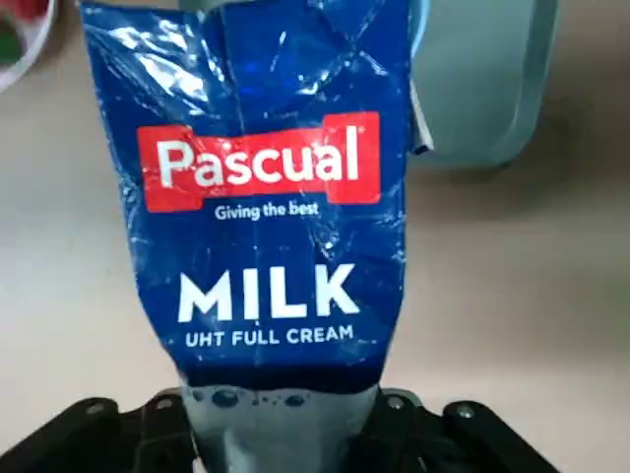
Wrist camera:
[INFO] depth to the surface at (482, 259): 13.3 inches.
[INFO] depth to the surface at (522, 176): 12.2 inches.
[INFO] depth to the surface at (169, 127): 3.0 inches.
